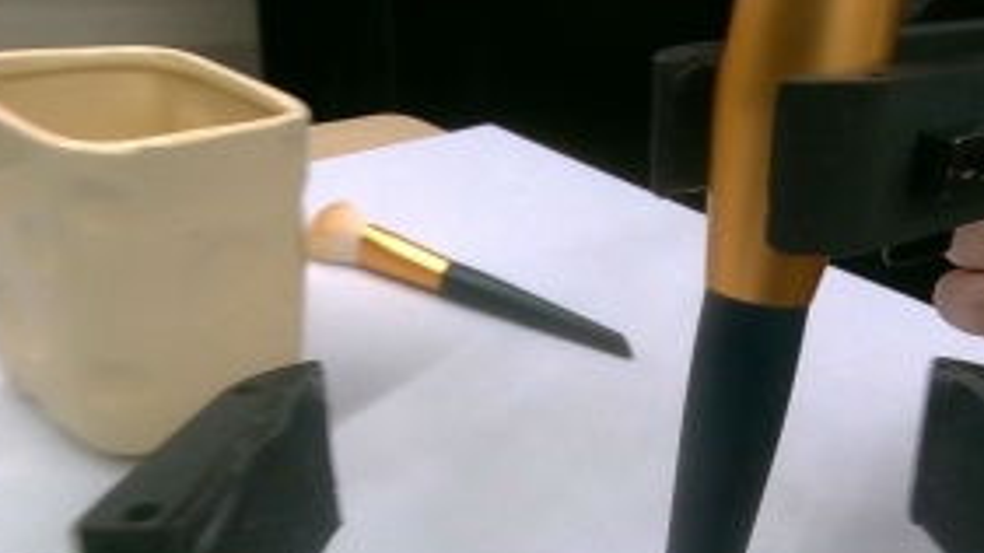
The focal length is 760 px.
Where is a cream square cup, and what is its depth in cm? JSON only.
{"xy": [124, 152], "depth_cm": 19.0}
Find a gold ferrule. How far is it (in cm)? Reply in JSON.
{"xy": [814, 15], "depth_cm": 9.5}
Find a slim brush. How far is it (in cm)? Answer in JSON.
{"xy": [351, 239], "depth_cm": 37.3}
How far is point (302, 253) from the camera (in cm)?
25.8
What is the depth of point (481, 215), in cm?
46.5
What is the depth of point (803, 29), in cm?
9.6
